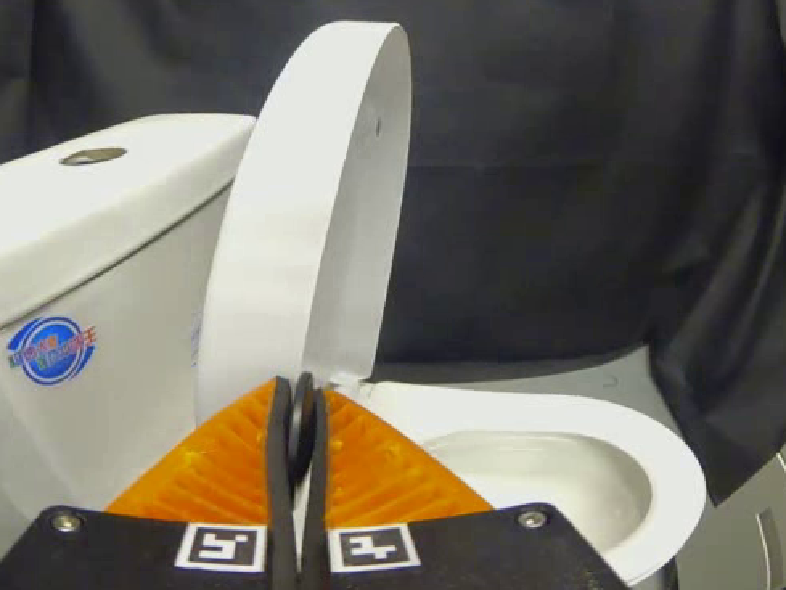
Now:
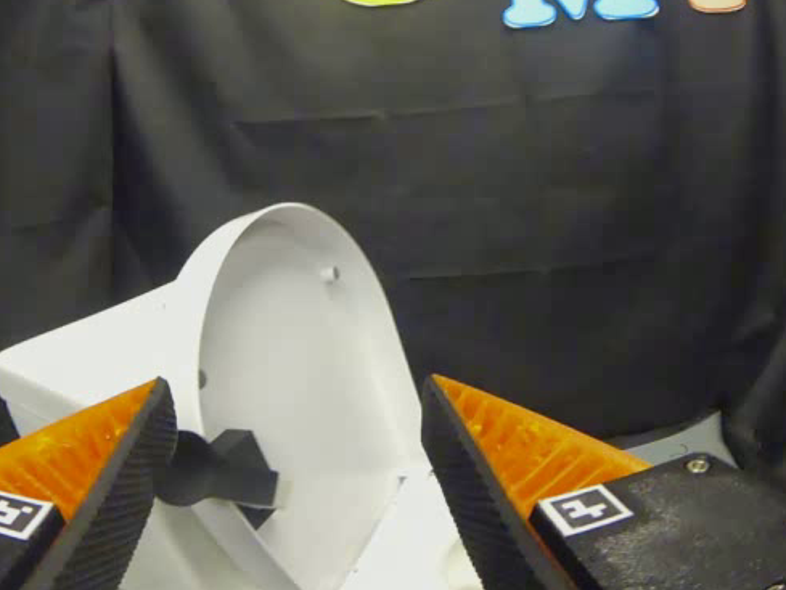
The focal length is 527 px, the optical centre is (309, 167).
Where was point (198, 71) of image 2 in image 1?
out of view
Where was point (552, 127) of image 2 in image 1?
[496, 24]
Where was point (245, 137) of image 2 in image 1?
[174, 6]
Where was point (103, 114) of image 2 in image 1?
out of view
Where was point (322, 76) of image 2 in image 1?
out of view
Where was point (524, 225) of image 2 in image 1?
[459, 121]
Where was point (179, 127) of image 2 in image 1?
[103, 1]
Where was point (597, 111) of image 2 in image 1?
[545, 13]
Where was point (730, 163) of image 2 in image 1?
[678, 85]
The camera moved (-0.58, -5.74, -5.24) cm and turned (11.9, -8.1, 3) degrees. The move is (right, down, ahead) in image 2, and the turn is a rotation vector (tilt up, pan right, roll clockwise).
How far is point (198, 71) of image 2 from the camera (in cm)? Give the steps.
In image 1: out of view, so can't triangulate
Estimated depth ≈ 117.8 cm
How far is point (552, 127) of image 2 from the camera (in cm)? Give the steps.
In image 1: (496, 24)
Lens distortion: too large to triangulate
Estimated depth ≈ 103.4 cm
